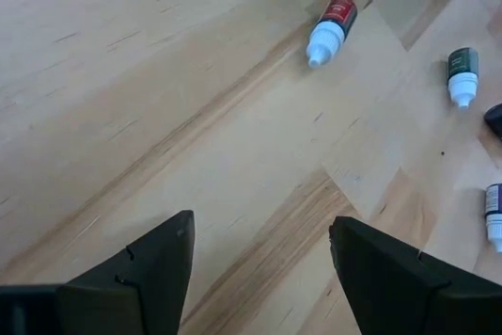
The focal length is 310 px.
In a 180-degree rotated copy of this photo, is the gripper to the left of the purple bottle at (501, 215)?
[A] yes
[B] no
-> [B]
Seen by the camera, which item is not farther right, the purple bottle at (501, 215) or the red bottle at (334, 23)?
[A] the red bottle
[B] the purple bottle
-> [A]
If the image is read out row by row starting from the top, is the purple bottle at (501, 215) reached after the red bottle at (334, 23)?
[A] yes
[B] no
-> [A]
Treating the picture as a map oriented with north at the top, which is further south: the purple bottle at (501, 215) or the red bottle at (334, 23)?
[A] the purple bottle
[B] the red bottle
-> [A]
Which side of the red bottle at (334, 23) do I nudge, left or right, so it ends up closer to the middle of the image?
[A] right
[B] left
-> [A]
